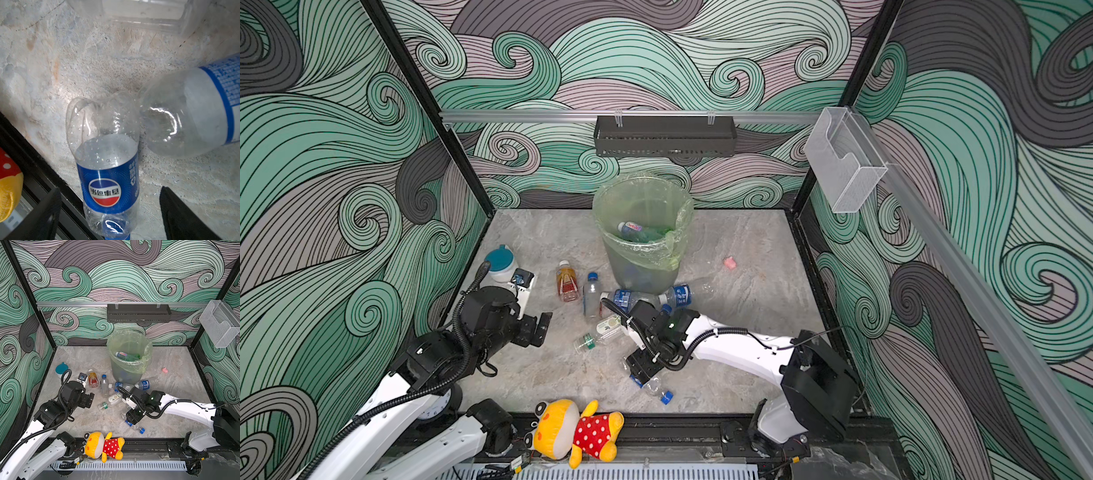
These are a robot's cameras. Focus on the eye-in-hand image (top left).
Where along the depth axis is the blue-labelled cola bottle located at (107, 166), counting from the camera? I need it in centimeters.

9.9 cm

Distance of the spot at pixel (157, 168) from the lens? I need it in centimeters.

15.8 cm

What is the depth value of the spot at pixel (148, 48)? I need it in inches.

5.3 in

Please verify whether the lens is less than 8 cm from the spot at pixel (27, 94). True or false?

false

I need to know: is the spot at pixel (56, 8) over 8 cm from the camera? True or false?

true

